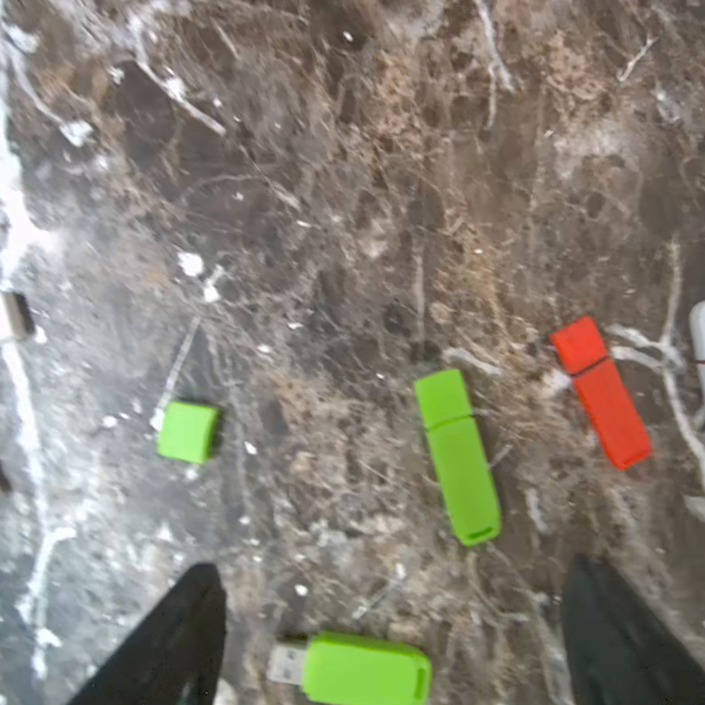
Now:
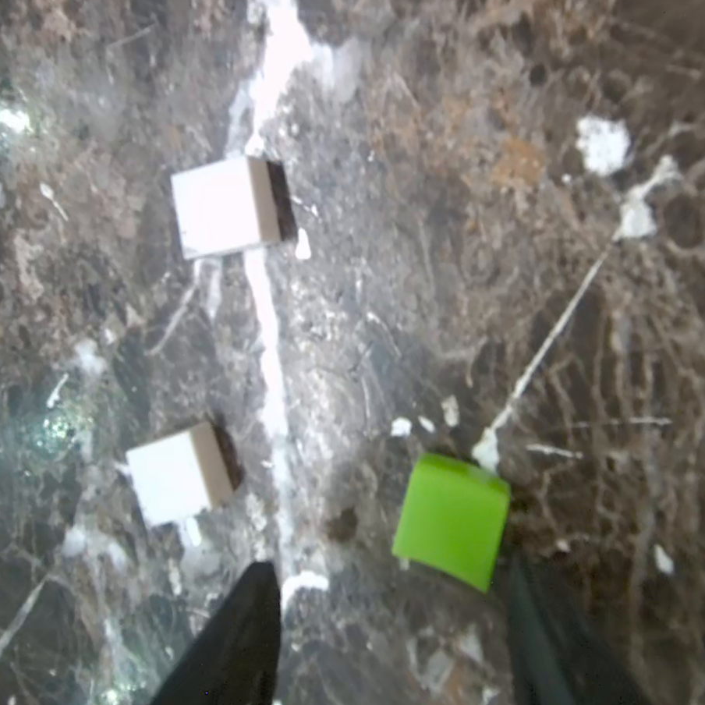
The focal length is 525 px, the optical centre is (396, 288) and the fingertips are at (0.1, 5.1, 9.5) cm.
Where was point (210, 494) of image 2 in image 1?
out of view
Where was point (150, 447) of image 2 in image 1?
out of view
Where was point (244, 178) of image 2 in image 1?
out of view
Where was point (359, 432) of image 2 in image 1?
[85, 432]
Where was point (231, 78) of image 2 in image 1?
out of view
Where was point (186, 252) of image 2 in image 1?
out of view
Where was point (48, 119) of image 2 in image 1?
out of view
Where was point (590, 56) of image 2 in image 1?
[180, 227]
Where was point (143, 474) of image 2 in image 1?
out of view
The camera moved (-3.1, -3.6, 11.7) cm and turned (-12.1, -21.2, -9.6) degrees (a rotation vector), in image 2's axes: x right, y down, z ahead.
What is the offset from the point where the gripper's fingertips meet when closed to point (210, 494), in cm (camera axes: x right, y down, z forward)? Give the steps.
In image 1: out of view, so can't triangulate
Depth ≈ 10.9 cm
Right of the camera ≈ -3.9 cm
Down from the camera ≈ 4.0 cm
From the fingertips = (right, down, depth) − fingertips = (-3.9, 4.0, 10.9) − (0.1, 5.1, 9.5) = (-4.0, -1.1, 1.4) cm
Would the fingertips close on that exact spot? no
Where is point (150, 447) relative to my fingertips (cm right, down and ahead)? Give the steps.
In image 1: out of view, so can't triangulate
Depth ≈ 11.2 cm
Right of the camera ≈ -5.3 cm
Down from the camera ≈ 3.2 cm
From the fingertips = (right, down, depth) − fingertips = (-5.3, 3.2, 11.2) − (0.1, 5.1, 9.5) = (-5.4, -1.9, 1.7) cm
Would the fingertips close on that exact spot? no
